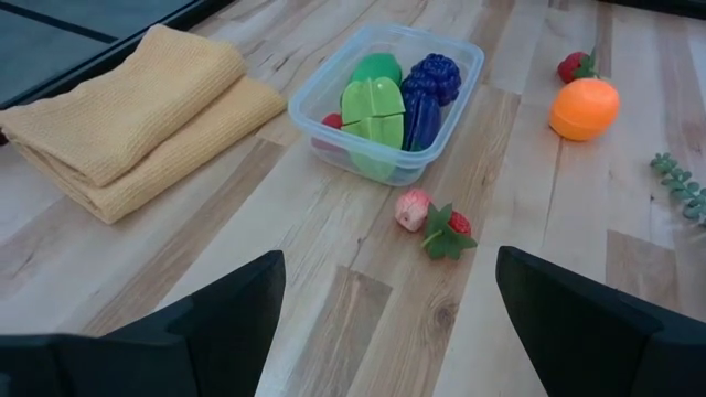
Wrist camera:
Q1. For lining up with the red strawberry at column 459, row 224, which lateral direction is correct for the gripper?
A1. right

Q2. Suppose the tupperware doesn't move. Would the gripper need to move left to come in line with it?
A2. no

